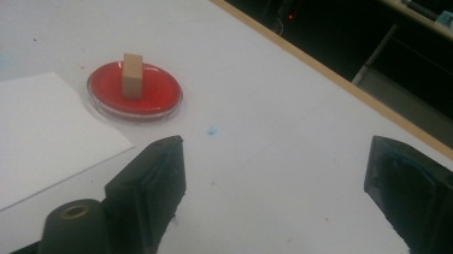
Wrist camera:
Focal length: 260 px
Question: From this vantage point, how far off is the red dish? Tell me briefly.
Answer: About 0.242 meters from the camera.

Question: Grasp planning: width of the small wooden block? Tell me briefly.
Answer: Just about 0.015 meters.

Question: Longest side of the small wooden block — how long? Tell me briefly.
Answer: 0.039 meters.

